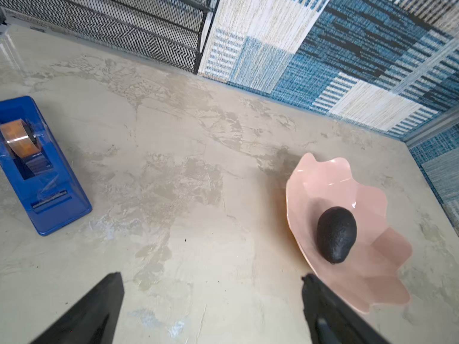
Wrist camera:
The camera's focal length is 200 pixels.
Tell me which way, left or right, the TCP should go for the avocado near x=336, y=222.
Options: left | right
right
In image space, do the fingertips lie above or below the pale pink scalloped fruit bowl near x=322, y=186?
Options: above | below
below
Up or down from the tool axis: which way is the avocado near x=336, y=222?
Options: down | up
down
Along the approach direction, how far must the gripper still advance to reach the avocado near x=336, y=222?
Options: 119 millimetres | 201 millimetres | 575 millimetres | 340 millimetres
201 millimetres
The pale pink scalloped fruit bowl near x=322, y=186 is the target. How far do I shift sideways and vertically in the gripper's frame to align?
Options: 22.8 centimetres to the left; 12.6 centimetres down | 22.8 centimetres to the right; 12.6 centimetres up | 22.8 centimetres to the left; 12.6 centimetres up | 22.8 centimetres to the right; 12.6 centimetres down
22.8 centimetres to the right; 12.6 centimetres down
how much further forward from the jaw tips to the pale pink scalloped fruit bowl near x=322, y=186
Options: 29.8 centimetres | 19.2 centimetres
29.8 centimetres
